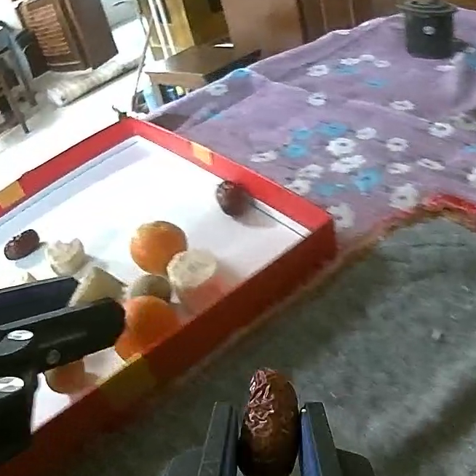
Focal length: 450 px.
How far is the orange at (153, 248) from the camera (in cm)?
26.3
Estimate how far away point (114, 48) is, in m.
3.221
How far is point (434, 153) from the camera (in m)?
0.305
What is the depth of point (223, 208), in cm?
29.0
